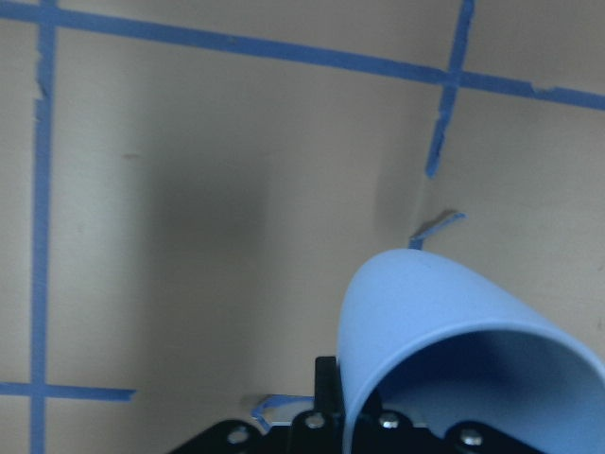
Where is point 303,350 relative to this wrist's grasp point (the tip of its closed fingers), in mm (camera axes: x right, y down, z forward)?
(-13, 30, 155)

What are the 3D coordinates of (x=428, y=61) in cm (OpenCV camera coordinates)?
(7.8, -10.5, 27.5)

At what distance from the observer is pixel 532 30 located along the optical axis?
0.277 m

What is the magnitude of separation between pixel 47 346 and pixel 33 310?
0.027 metres

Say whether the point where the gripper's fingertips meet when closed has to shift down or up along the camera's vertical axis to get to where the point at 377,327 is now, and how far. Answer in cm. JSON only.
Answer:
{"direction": "up", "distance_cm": 2.2}

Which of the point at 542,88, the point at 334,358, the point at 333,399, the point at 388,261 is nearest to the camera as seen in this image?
the point at 333,399

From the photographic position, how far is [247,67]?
0.864 ft

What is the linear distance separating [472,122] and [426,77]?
1.70 inches

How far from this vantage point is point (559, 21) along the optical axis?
27.8 cm

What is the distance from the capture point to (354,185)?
28.9 cm

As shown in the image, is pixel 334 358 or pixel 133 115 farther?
pixel 133 115

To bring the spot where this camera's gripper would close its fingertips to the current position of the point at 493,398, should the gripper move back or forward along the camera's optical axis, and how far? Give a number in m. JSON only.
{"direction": "forward", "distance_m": 0.021}

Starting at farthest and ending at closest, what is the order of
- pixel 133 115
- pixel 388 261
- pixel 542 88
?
pixel 542 88
pixel 133 115
pixel 388 261

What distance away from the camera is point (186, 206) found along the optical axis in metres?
0.280

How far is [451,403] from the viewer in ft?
0.627

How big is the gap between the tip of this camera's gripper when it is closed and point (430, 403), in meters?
0.058

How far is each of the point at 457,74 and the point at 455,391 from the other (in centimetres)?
19.2

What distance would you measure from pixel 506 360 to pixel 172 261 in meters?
0.203

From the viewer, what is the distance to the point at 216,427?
0.359 ft

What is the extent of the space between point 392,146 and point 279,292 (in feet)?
0.407

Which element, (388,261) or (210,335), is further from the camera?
(210,335)

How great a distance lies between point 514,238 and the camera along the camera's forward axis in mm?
312

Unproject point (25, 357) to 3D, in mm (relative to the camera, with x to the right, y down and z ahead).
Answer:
(-187, 86, 292)

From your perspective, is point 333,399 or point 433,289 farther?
point 433,289

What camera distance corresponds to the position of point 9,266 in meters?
0.276

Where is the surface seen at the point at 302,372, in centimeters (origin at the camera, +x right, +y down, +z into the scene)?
(-0.2, 10.4, 31.9)

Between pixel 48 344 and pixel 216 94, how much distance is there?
0.199 m
